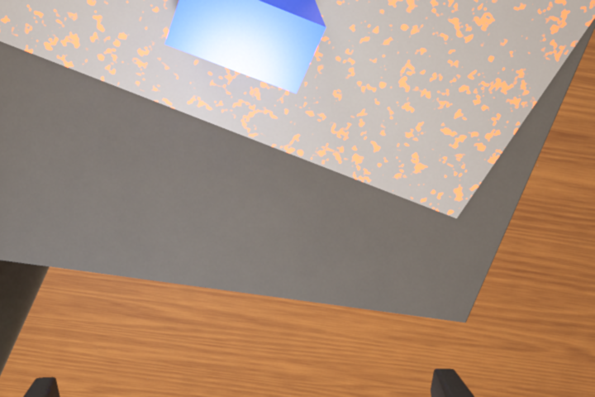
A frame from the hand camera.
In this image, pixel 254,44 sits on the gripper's right.
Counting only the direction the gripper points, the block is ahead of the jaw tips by 29.7 centimeters.
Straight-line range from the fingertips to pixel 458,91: 41.3 centimeters.
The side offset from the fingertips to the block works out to 0.9 centimeters to the right.
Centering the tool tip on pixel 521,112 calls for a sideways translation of 22.5 centimeters to the right.
